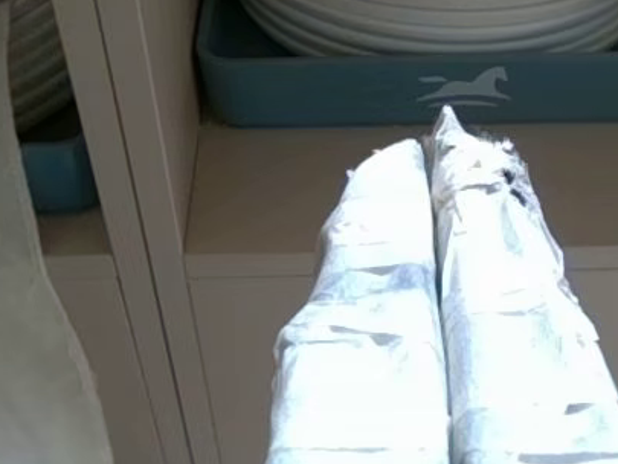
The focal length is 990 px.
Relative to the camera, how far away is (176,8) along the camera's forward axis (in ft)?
1.382

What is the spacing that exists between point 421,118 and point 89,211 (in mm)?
165

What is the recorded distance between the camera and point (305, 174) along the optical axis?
46.4 cm

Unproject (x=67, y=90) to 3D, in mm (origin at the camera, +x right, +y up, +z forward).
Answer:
(-109, 64, 452)

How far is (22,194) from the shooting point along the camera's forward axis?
0.429m

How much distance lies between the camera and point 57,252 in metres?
0.439

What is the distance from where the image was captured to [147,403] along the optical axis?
1.673 ft

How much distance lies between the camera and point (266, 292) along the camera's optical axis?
0.446m

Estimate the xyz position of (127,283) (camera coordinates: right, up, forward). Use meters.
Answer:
(-0.081, -0.023, 0.447)

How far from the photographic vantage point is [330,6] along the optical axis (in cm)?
45.8

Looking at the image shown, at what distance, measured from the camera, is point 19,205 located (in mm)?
430

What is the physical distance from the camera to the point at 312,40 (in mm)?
475

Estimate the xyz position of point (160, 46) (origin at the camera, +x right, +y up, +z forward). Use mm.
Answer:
(-58, 73, 392)
